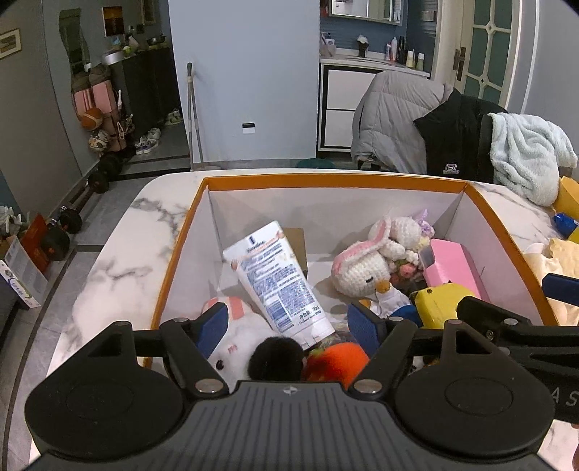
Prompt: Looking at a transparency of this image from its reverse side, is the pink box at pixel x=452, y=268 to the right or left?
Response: left

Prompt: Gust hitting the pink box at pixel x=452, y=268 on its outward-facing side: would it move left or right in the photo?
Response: left

